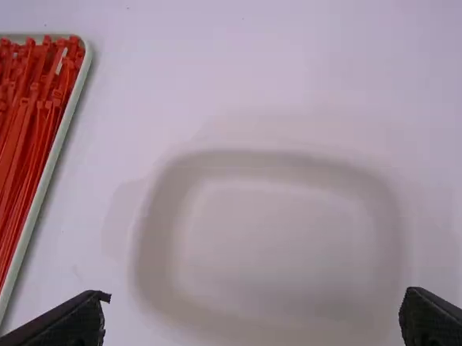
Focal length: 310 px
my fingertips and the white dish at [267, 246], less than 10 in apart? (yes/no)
Yes
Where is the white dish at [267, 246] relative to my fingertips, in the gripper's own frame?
0.4 in to the right, 2.8 in down, 5.2 in forward
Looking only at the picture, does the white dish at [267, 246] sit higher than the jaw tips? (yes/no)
Yes
